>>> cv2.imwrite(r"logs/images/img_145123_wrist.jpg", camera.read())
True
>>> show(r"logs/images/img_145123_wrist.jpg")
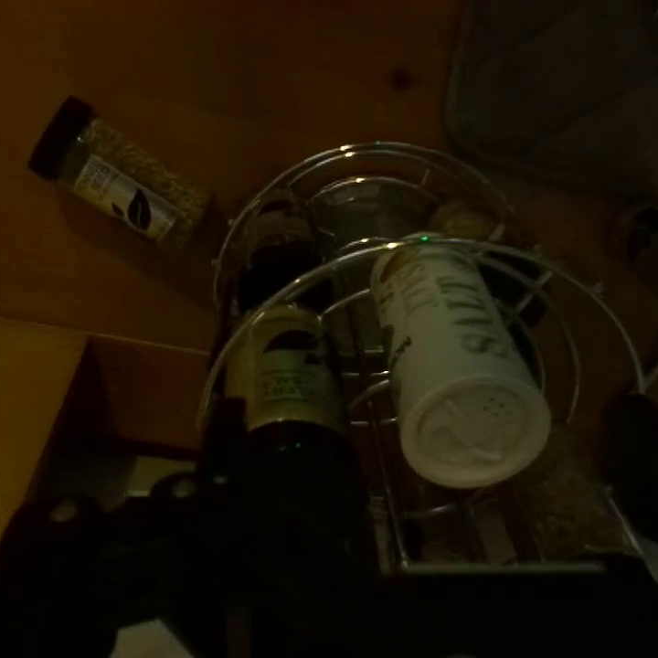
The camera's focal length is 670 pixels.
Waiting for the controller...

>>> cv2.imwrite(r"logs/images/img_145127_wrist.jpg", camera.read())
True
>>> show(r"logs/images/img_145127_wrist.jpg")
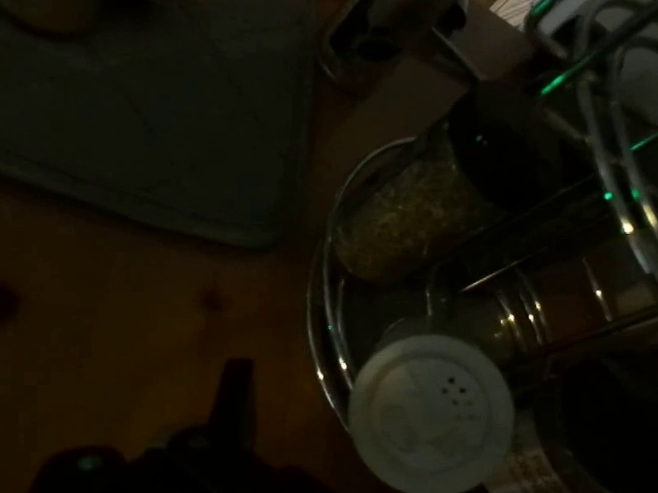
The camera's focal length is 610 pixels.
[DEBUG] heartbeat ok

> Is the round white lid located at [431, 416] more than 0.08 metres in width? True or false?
False.
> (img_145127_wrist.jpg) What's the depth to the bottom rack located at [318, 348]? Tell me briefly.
The camera is 0.238 metres from the bottom rack located at [318, 348].
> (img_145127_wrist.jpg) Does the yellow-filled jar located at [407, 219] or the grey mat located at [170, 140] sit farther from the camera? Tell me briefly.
I think the grey mat.
